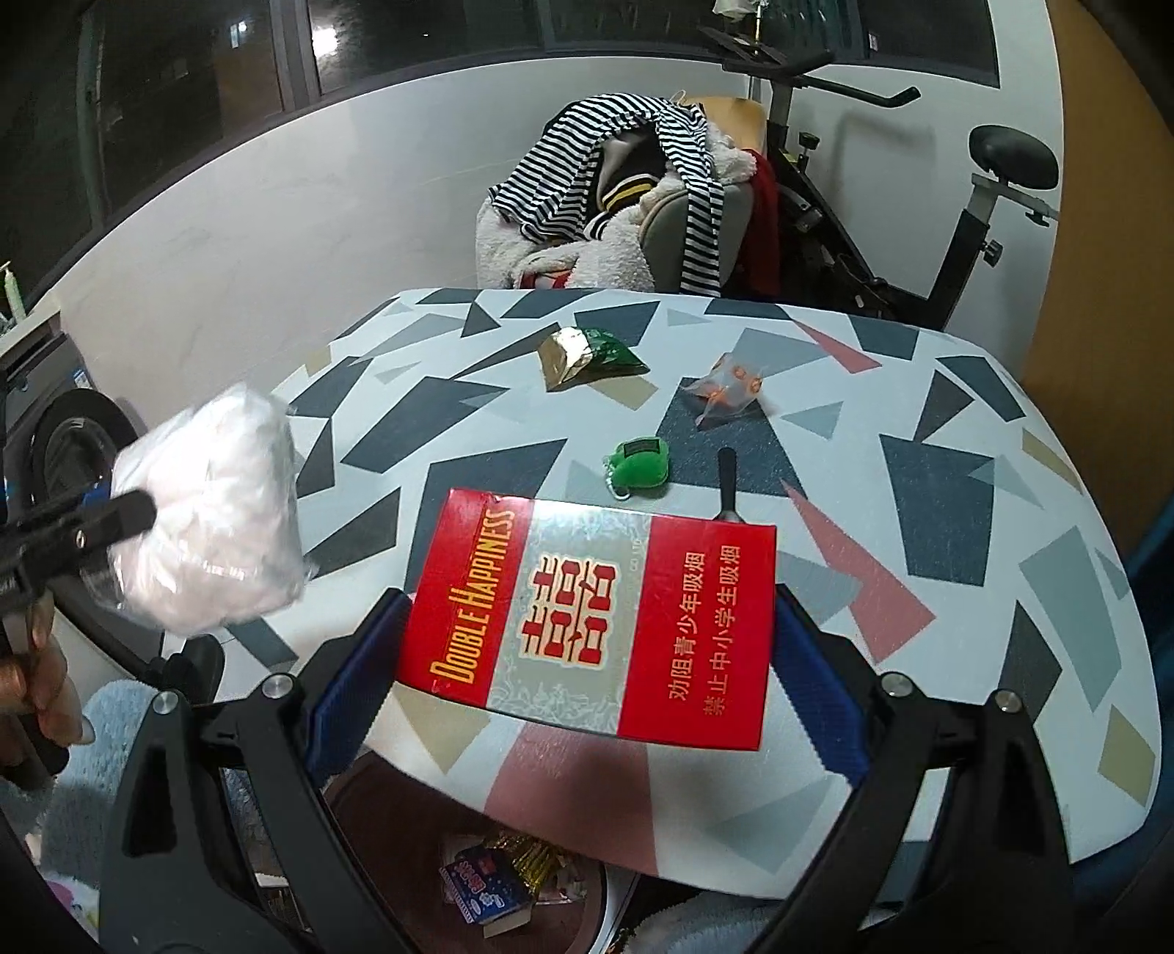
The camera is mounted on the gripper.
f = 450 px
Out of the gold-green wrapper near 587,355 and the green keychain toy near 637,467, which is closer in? green keychain toy
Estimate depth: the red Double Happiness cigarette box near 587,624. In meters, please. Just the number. 0.097
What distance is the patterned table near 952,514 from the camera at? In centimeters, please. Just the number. 23.8
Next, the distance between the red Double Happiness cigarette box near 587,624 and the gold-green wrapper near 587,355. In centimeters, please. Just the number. 33.6
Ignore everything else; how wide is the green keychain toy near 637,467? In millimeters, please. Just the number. 43
